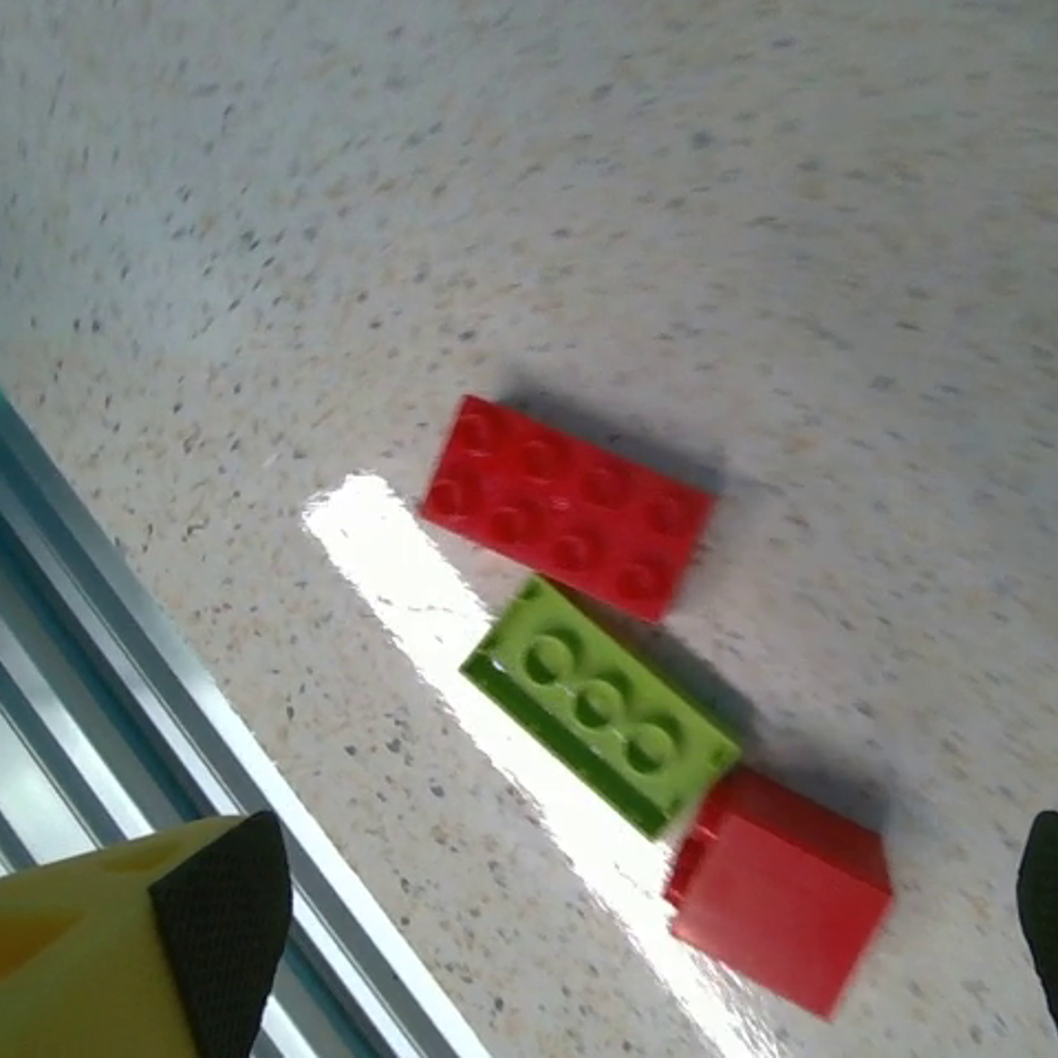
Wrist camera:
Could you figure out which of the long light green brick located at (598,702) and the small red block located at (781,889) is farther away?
The long light green brick is further away.
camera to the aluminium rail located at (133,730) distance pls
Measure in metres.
Maybe 0.249 m.
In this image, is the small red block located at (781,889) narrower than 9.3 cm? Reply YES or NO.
YES
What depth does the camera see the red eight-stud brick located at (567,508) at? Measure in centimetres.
19.7 cm.
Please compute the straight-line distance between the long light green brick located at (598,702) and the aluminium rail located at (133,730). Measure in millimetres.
I'd say 144 mm.
